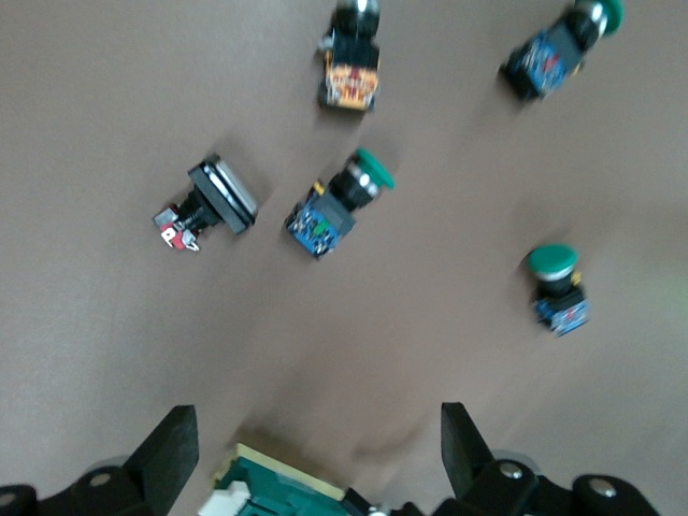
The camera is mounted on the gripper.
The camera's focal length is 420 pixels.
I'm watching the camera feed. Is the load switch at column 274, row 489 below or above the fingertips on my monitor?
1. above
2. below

2

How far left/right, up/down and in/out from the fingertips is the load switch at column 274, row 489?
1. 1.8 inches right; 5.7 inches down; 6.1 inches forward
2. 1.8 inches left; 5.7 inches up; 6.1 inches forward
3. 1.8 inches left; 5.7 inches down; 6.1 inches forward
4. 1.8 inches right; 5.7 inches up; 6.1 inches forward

3

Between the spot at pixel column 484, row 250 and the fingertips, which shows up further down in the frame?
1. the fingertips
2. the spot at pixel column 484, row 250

1

